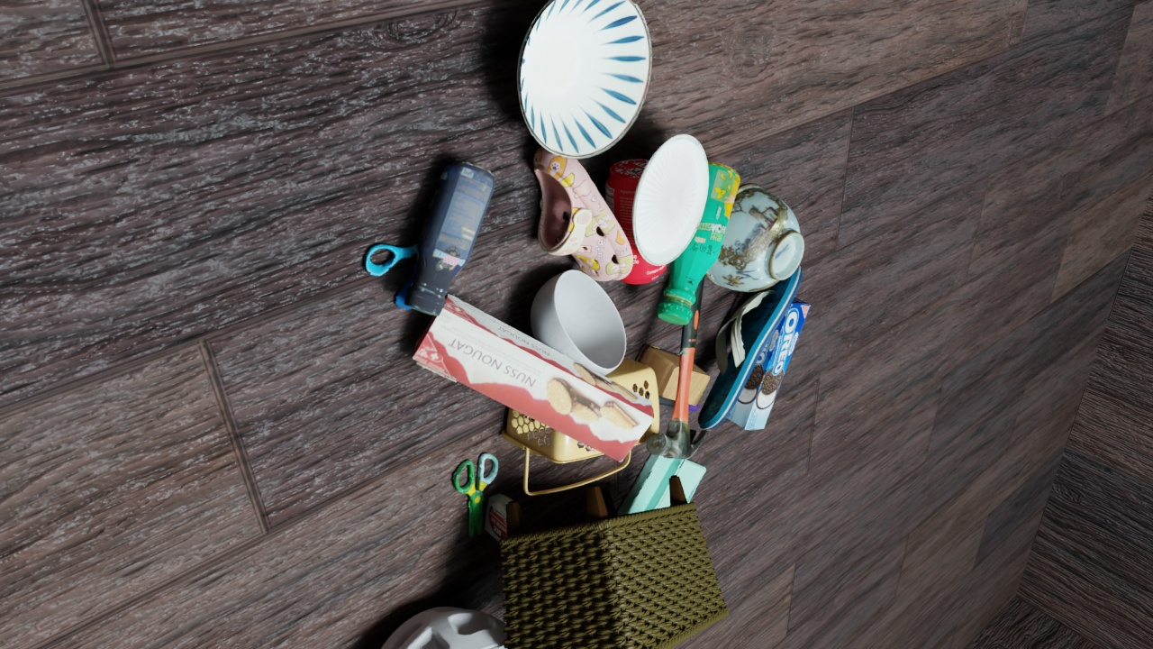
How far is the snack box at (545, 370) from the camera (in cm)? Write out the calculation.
Edge pixels: (429, 326), (641, 439)
Physical size ≈ 27.0 cm
Size in the image = √((641 - 429)² + (439 - 326)²) = 240 px
Focal length ≈ 830 px
Depth = focal length · physical size / size in the image = 830 · 27.0 / 240 = 93.4 cm
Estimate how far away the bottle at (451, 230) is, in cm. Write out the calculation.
Edge pixels: (475, 165), (421, 312)
Physical size ≈ 16.2 cm
Size in the image = √((475 - 421)² + (312 - 165)²) = 157 px
Depth = focal length · physical size / size in the image = 830 · 16.2 / 157 = 85.6 cm
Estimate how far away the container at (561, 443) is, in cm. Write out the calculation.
Edge pixels: (506, 440), (656, 374)
Physical size ≈ 21.2 cm
Size in the image = √((656 - 506)² + (440 - 374)²) = 164 px
Depth = focal length · physical size / size in the image = 830 · 21.2 / 164 = 107.3 cm
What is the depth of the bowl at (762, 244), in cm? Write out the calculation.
Edge pixels: (768, 191), (731, 290)
Physical size ≈ 15.3 cm
Size in the image = √((768 - 731)² + (290 - 191)²) = 106 px
Depth = focal length · physical size / size in the image = 830 · 15.3 / 106 = 119.8 cm
